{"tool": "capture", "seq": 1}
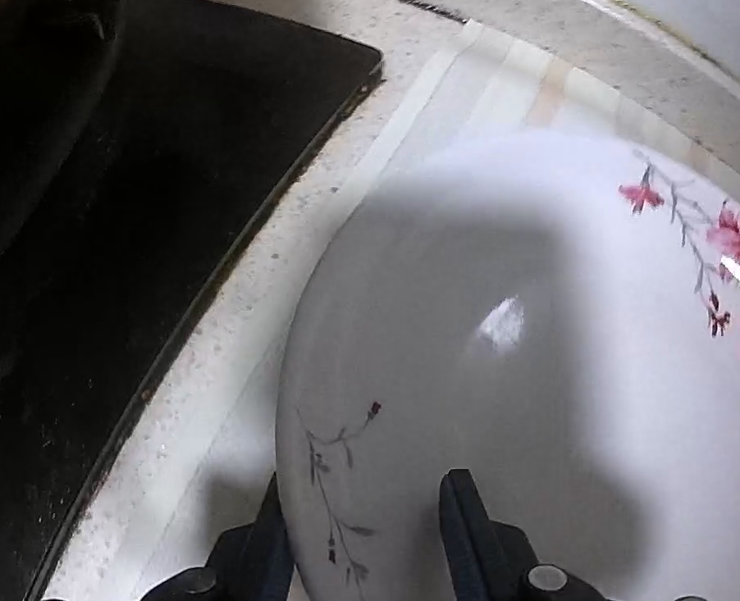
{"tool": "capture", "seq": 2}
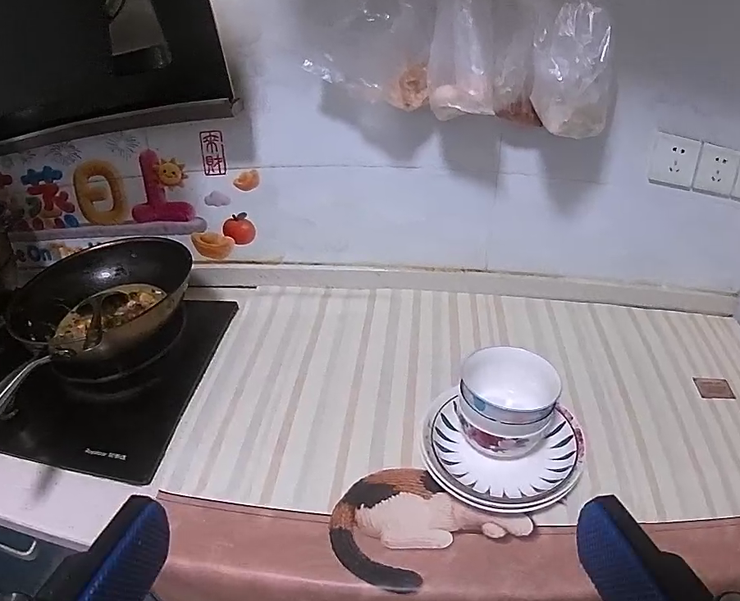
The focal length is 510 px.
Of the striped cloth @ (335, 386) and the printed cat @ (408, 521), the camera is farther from the striped cloth.
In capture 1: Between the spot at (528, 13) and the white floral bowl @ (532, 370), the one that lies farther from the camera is the spot at (528, 13).
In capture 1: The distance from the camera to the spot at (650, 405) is 0.156 metres.
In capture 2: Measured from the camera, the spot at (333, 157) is 0.786 metres away.
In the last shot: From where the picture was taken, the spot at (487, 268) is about 0.873 metres away.
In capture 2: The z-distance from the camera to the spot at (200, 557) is 0.473 metres.
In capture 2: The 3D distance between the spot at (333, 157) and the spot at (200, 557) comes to 0.608 metres.
